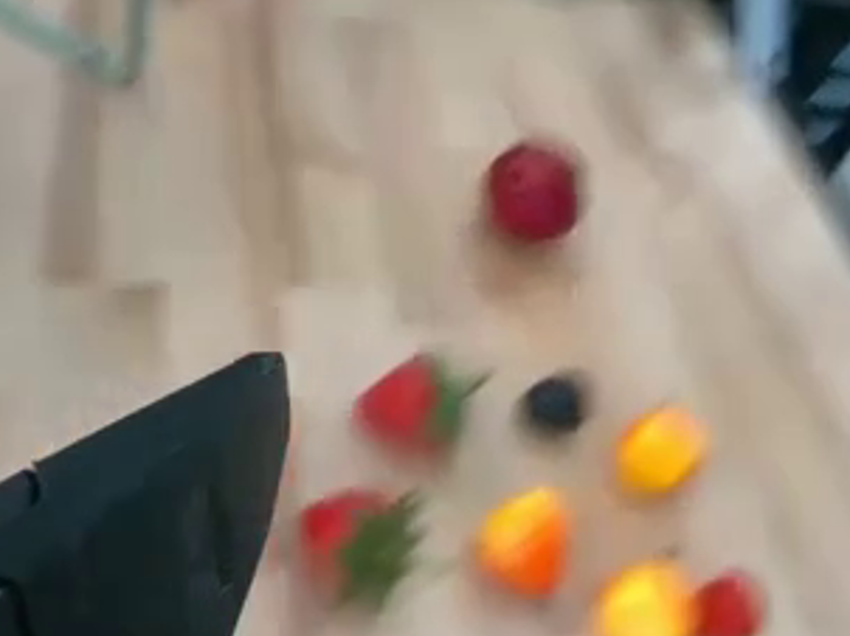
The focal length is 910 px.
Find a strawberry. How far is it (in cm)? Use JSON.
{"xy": [356, 524], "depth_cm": 27.6}
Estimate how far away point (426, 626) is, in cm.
29.1
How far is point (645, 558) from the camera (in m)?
0.333
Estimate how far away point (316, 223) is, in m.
0.394
